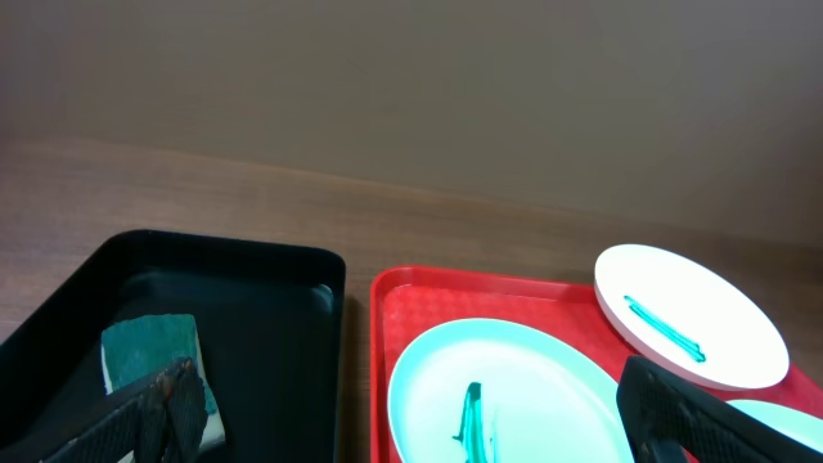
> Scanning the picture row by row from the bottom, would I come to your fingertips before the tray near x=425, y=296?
Yes
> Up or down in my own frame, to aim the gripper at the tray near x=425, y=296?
Down
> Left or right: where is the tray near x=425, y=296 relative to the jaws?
Right
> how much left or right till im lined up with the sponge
Left by 16.4 centimeters
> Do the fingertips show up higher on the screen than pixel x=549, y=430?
Yes
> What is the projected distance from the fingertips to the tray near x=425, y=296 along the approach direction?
26.2 centimeters
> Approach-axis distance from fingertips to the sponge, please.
12.9 centimeters
